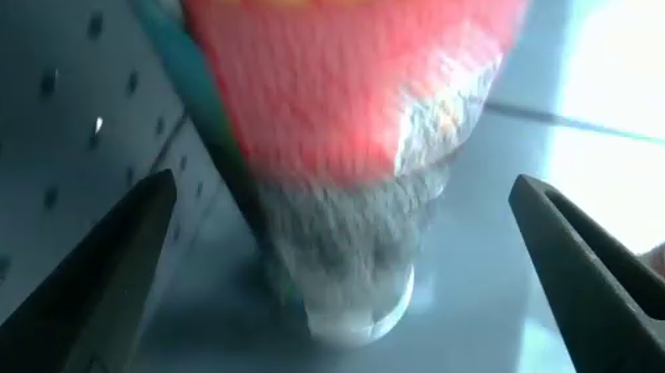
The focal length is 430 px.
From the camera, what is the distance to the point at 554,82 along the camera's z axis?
10.51 inches

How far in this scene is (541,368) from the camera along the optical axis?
0.185 meters

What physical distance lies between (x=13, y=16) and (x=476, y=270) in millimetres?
196

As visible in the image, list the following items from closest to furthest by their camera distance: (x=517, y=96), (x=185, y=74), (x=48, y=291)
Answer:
(x=185, y=74), (x=48, y=291), (x=517, y=96)

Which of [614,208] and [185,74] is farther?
[614,208]

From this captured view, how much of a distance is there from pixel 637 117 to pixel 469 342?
16.2 cm

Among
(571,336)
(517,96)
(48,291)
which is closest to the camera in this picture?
(48,291)

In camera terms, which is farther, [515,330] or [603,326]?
[515,330]

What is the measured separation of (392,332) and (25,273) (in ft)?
0.469

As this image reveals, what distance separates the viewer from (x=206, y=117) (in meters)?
0.064

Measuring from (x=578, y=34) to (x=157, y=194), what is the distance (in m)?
0.284

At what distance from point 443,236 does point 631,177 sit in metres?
0.103

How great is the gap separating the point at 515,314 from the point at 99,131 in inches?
7.24

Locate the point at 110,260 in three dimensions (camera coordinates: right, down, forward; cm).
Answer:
(-4.5, 1.5, 8.6)

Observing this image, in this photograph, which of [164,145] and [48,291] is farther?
[164,145]

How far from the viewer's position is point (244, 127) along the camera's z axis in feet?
0.201

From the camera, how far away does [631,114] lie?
0.253 metres

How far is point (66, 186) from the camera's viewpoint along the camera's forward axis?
0.138 m

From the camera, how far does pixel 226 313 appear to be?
19.9cm

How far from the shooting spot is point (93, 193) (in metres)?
0.149

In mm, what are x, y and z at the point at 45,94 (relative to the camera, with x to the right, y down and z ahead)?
(-82, -27, 123)

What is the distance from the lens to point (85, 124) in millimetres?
140

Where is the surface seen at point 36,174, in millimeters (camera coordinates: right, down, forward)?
(-88, -4, 126)
